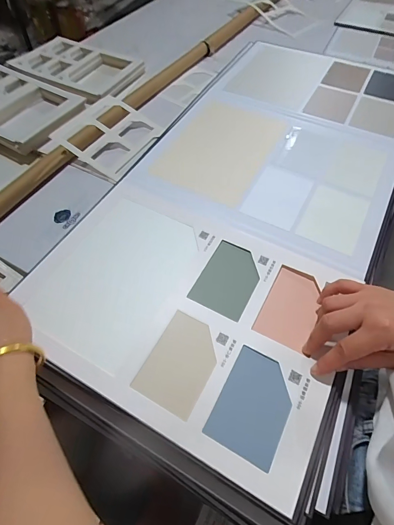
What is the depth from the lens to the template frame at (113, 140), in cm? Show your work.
Opposite edges: (50, 142), (162, 130)
True size parallel to the image plane ≈ 32.7 cm
Apparent size = sqrt((162 - 50)^2 + (142 - 130)^2) = 113 px
Focal length ≈ 310 px
Depth = focal length * true size / apparent size = 310 * 32.7 / 113 = 89.7 cm
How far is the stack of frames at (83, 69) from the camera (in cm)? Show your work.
Opposite edges: (6, 64), (144, 70)
True size parallel to the image plane ≈ 48.4 cm
Apparent size = sqrt((144 - 6)^2 + (70 - 64)^2) = 138 px
Depth = focal length * true size / apparent size = 310 * 48.4 / 138 = 108.7 cm
